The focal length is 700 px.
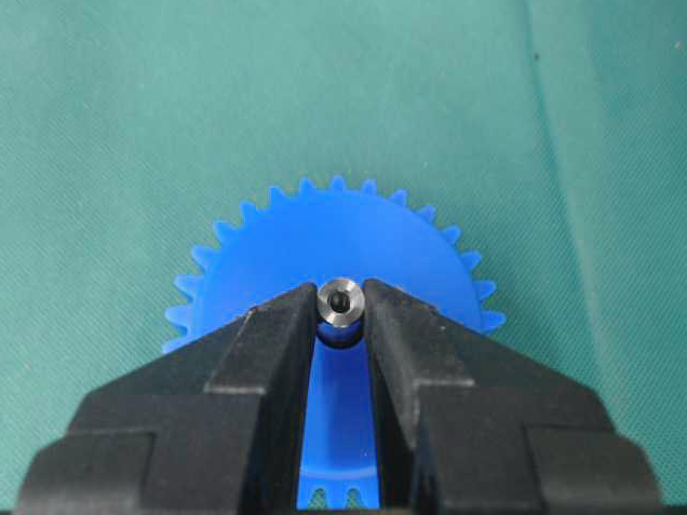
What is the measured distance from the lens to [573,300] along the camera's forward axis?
230mm

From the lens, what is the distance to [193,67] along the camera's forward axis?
0.246m

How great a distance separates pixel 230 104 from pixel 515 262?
0.111 metres

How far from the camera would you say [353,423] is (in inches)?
6.75

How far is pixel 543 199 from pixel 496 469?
0.179m

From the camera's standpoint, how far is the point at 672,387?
0.224m

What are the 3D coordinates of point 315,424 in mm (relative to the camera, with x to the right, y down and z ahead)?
(-7, 41, 172)

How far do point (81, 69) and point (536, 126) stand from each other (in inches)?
6.28

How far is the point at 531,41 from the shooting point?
256 mm

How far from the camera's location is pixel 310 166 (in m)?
0.238

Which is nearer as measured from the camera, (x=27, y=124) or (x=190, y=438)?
(x=190, y=438)

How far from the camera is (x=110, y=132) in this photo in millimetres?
238

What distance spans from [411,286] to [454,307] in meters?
0.013

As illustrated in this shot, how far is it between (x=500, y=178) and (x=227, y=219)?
9.3cm

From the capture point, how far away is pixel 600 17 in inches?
10.24

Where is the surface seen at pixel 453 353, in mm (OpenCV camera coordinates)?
(16, 14, 100)

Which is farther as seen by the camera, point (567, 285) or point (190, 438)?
point (567, 285)

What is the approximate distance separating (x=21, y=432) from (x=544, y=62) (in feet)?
0.702

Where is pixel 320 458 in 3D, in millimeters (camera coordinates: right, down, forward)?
(-6, 49, 170)

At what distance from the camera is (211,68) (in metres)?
0.247
